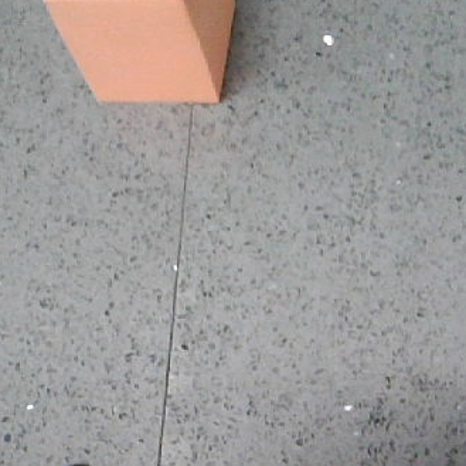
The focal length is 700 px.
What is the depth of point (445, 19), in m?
0.337
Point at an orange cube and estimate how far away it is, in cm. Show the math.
Position in the image: (136, 41)
Edge pixels: (67, 48), (230, 48)
Apparent size = 230 - 67 = 163 px
Actual size ≈ 7.5 cm
Distance = focal length × actual size / apparent size = 700 × 7.5 / 163 = 32.2 cm
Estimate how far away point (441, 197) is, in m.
0.300
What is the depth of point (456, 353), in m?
0.273
